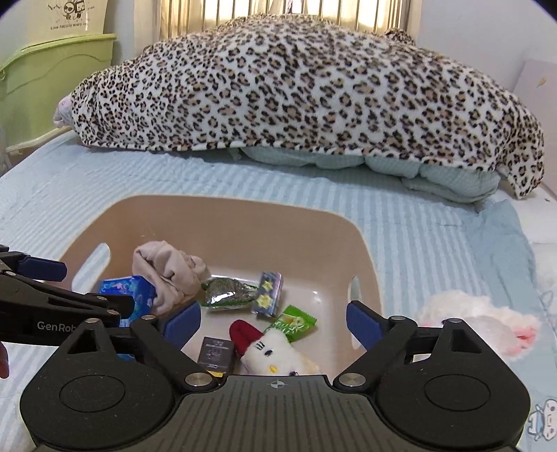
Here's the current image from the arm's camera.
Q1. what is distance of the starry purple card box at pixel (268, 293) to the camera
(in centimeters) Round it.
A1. About 30 centimeters

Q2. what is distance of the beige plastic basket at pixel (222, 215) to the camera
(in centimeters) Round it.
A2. About 30 centimeters

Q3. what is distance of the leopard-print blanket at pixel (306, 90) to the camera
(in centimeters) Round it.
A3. About 46 centimeters

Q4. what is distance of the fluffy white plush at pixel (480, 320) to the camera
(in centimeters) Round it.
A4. About 16 centimeters

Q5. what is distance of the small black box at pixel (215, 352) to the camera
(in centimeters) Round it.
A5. About 23 centimeters

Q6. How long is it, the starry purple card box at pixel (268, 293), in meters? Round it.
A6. About 0.06 meters

